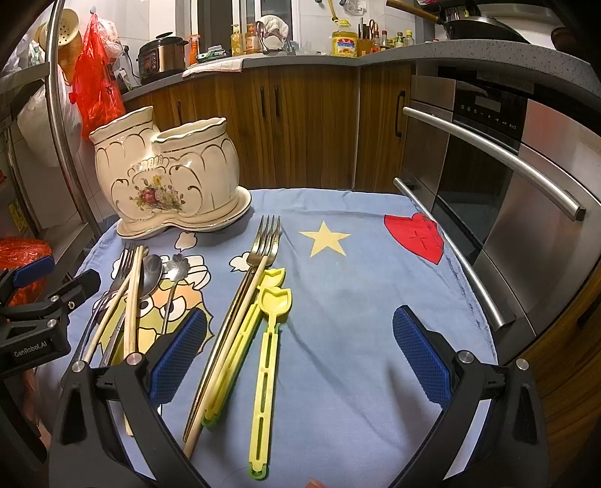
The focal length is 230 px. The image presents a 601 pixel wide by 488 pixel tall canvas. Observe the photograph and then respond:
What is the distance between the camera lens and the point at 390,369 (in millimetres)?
127

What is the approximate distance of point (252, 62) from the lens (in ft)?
2.384

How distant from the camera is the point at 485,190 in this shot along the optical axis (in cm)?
30.2

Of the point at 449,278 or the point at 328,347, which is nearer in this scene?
the point at 328,347

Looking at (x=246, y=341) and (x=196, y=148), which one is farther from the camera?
(x=196, y=148)

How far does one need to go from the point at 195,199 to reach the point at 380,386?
21.7 centimetres

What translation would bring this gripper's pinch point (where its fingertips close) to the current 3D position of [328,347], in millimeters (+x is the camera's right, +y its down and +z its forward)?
(19, 31, 15)

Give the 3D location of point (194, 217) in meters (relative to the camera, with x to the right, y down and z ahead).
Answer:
(-0.108, -0.030, 0.223)

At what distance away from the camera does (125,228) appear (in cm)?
22.7

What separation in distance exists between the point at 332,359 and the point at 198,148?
20.2 cm

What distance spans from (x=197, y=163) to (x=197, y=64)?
1.575 meters

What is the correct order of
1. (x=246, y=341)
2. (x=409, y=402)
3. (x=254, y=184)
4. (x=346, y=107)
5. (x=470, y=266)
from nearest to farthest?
(x=409, y=402) < (x=246, y=341) < (x=470, y=266) < (x=346, y=107) < (x=254, y=184)

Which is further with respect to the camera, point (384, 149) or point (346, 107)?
point (346, 107)

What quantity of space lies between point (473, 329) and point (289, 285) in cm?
16.1

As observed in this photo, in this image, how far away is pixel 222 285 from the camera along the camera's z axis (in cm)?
19.1

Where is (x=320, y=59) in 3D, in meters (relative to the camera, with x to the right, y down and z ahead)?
(0.096, -0.792, 0.739)

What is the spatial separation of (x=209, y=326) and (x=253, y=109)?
100.5 cm

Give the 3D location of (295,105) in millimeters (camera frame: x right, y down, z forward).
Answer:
(-10, -630, 898)

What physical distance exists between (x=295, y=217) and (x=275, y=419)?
0.661 feet

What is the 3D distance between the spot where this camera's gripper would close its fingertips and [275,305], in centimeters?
4.2

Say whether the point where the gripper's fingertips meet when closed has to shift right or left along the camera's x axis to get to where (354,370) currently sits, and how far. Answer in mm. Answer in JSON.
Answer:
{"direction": "right", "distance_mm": 35}

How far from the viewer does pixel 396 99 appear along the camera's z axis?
0.554 meters

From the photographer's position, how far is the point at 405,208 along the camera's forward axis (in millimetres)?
273

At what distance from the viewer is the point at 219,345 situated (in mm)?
143

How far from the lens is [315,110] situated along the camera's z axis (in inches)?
36.05

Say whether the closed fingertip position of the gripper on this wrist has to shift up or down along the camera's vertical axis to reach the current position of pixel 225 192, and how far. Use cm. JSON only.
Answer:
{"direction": "up", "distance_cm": 9.1}

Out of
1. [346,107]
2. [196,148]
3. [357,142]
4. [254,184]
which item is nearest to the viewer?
[196,148]
